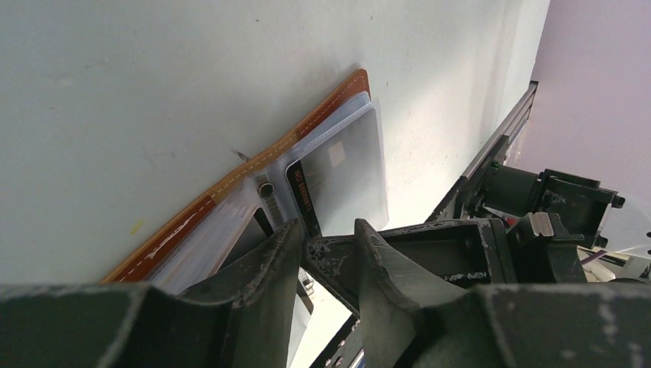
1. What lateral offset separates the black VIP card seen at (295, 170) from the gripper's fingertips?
left by 0.012 meters
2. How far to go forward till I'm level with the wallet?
0.016 meters
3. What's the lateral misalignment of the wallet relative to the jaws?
left by 0.005 meters
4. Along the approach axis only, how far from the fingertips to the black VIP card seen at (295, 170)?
0.012 meters
